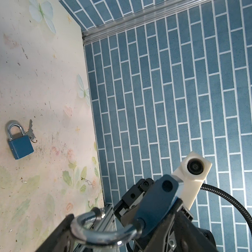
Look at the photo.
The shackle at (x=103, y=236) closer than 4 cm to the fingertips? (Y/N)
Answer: Y
